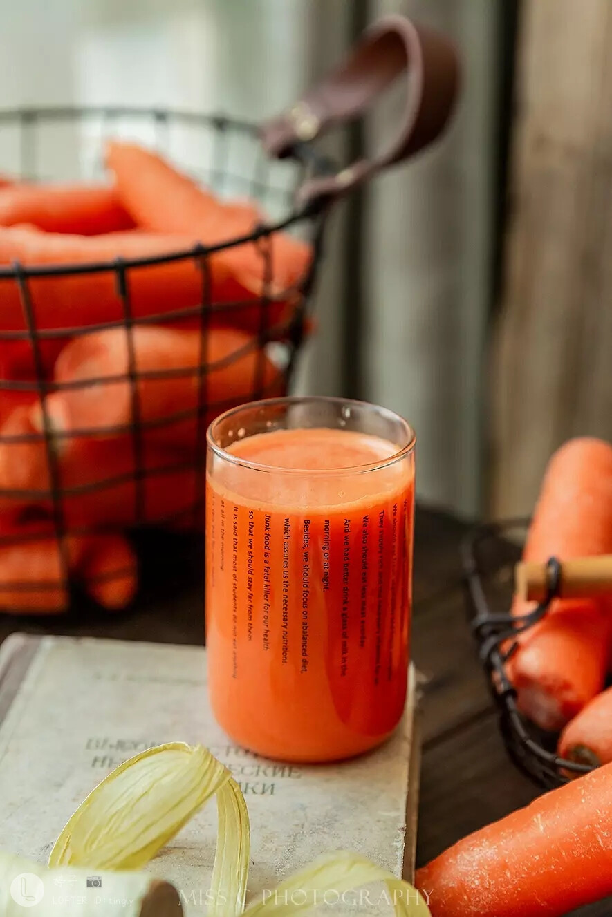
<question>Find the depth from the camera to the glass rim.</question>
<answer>About 0.506 m from the camera.</answer>
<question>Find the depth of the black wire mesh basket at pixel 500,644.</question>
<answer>About 0.590 m from the camera.</answer>
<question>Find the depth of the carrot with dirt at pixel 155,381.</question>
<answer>About 0.639 m from the camera.</answer>
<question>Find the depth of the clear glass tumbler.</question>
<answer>About 0.514 m from the camera.</answer>
